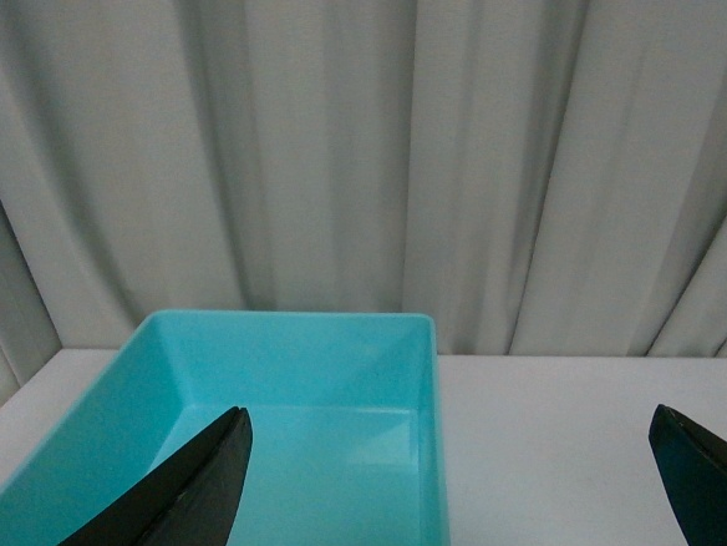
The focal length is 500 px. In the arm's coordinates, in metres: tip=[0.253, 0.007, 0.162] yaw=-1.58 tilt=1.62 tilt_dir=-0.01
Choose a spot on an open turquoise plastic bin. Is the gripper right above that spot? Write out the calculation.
Open turquoise plastic bin: pixel (432, 375)
Where the gripper would land: below the image
Offset right in the image ≈ 0.019 m
Offset up in the image ≈ 0.212 m
Image right, in the arm's axes = (cos(yaw), sin(yaw)) = (cos(-1.58), sin(-1.58)) = (-0.009, -1.000)
Image up, in the arm's axes = (-sin(yaw), cos(yaw)) = (1.000, -0.009)
Move = offset right × image right + offset up × image up = 0.019 × (-0.009, -1.000) + 0.212 × (1.000, -0.009) = (0.212, -0.021) m
Goal = tip + move = (0.253, 0.007) + (0.212, -0.021) = (0.465, -0.014) m
Distance to move = √(0.212² + (-0.021)²) = 0.213 m
Lined up (within 0.02 m)? 0.213 ≥ 0.02, so no
